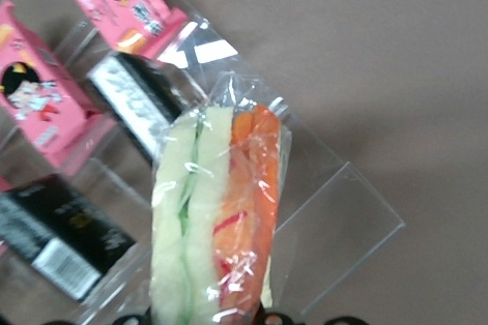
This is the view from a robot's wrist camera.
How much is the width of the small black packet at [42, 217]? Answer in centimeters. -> 4.8 cm.
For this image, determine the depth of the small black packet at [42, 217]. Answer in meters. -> 0.216 m.
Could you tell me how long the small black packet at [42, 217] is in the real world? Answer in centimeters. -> 6.9 cm.
